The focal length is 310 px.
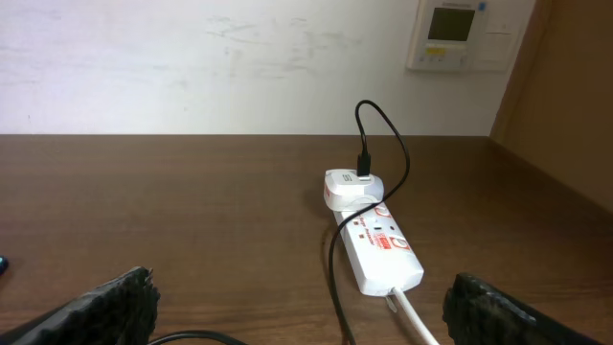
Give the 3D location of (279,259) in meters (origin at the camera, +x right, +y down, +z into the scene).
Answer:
(-0.027, 0.094, 0.335)

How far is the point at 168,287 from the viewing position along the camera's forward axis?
0.961ft

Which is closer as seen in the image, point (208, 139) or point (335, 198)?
point (335, 198)

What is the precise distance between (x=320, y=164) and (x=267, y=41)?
23.2cm

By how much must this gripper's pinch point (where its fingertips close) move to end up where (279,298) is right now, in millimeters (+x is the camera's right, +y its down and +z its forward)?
(-23, 84, 196)

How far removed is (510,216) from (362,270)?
27.6cm

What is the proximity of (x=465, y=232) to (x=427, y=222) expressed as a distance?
4.8 cm

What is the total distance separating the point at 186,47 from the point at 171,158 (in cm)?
19.0

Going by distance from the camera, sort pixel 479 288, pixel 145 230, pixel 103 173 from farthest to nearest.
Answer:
pixel 103 173 → pixel 145 230 → pixel 479 288

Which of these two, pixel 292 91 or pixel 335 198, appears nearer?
pixel 335 198

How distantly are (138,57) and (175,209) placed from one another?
29.4 centimetres

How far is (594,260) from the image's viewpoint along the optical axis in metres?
0.367

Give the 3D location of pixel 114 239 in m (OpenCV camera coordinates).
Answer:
(-0.211, 0.075, 0.344)

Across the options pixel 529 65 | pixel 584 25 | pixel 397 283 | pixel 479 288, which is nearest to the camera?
pixel 479 288

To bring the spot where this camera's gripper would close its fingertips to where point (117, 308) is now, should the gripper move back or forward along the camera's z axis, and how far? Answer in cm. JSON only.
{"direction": "back", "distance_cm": 1.9}

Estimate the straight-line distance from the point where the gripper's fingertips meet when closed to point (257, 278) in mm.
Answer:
232

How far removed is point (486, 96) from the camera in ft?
2.160

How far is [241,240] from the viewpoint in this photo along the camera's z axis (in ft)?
1.169

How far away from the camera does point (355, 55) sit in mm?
572

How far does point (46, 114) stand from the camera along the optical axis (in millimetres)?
542

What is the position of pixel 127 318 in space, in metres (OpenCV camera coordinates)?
(-0.046, 0.039, 0.081)

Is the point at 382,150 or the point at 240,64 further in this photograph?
the point at 382,150

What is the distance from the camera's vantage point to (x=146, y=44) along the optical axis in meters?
0.511

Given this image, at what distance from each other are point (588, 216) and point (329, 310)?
0.432m

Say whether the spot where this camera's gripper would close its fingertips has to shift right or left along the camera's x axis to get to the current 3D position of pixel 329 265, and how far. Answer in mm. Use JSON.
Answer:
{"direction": "right", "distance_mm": 26}

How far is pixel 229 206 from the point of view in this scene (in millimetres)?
410

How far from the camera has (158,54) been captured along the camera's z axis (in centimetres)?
52.2
